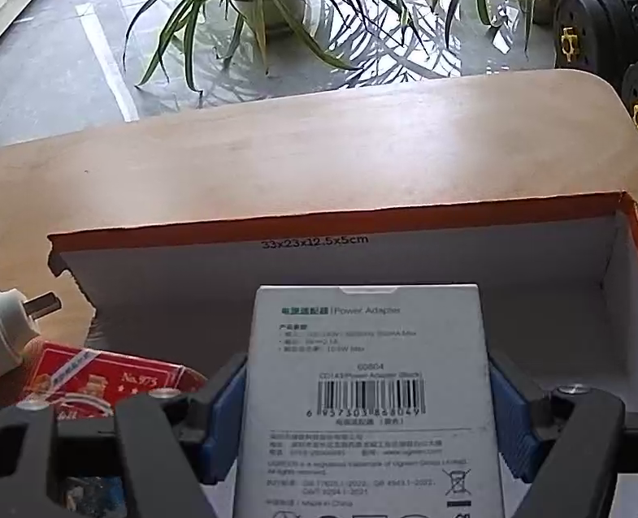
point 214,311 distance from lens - 24.8cm.
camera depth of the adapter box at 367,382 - 11.7cm.
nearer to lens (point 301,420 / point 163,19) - Point 301,420.
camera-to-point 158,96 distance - 109.4cm.
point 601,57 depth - 77.4cm.
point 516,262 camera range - 21.7cm.
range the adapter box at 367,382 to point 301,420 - 1.5cm.
